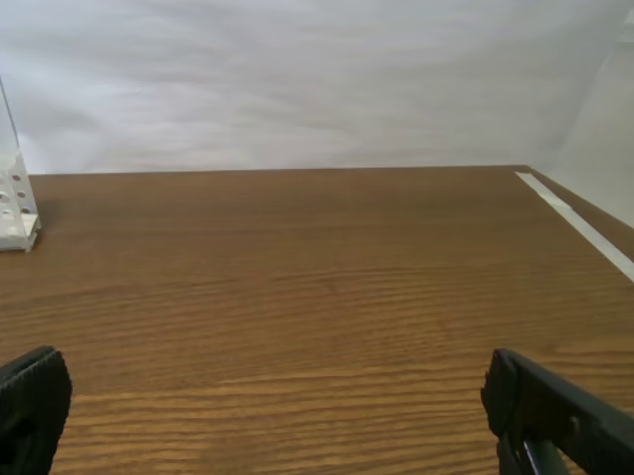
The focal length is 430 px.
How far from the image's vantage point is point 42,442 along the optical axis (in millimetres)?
85

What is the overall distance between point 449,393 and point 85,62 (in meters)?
0.527

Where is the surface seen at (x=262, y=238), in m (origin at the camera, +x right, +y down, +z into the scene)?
(-0.061, 0.001, 0.474)

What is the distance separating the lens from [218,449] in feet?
0.852

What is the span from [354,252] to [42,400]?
39.5cm

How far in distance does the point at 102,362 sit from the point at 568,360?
363 mm

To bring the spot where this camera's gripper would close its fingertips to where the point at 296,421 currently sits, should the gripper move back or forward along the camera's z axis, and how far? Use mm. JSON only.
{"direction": "forward", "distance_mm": 185}

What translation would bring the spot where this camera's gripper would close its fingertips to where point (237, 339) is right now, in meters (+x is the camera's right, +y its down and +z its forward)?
(-0.055, 0.050, 0.241)

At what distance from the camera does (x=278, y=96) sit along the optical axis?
1.914 feet

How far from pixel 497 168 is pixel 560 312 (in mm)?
361

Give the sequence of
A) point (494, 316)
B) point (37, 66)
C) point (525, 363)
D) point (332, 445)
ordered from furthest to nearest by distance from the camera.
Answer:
point (37, 66) → point (494, 316) → point (332, 445) → point (525, 363)

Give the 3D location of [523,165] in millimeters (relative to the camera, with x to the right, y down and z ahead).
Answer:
(339, -119, 749)

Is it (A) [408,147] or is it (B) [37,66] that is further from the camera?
(A) [408,147]

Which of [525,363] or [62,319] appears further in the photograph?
[62,319]

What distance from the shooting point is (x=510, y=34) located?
2.034 feet

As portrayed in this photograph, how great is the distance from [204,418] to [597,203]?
0.695 meters

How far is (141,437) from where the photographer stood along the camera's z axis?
258 millimetres

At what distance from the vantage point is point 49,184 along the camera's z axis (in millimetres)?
534

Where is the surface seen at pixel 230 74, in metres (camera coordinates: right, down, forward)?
(-0.112, -0.211, 0.551)

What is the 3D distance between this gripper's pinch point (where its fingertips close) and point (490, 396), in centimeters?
4.8

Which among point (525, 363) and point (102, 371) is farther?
point (102, 371)

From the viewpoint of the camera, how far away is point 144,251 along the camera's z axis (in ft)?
1.407

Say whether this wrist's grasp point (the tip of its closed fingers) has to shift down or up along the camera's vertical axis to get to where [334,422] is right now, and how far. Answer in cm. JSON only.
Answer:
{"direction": "down", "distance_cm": 9.1}

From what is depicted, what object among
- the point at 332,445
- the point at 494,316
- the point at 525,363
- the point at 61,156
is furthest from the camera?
the point at 61,156

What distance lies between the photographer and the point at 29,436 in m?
0.082

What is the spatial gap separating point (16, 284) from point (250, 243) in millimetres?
224

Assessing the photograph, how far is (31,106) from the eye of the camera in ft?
1.661
